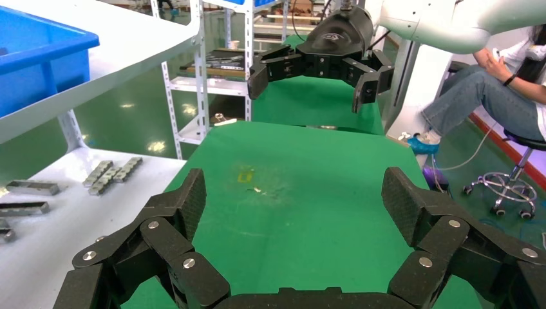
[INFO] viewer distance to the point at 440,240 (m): 0.10
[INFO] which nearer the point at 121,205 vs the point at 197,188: point at 197,188
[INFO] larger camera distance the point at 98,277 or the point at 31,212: point at 31,212
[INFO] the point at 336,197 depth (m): 0.59
